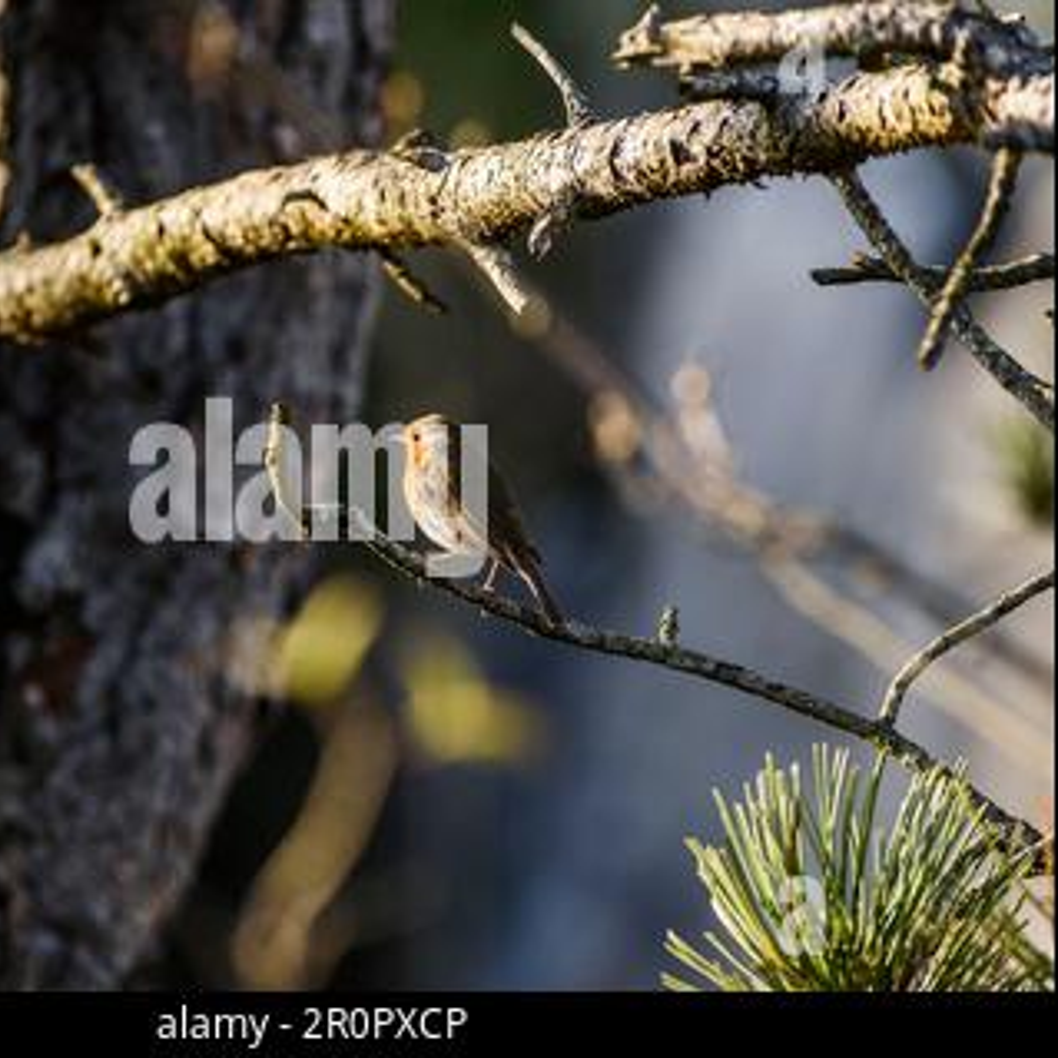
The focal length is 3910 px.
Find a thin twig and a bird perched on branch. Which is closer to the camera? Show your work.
Thin twig: at (678, 664), depth ~ 190.6 cm
Bird perched on branch: at (462, 522), depth ~ 210.4 cm
Compare the depths: 190.6 < 210.4
Closer to the camera: thin twig
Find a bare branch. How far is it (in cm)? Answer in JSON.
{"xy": [373, 217], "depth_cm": 214.0}
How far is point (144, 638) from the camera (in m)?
2.985
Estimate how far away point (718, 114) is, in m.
1.927
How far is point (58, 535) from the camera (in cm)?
297.1
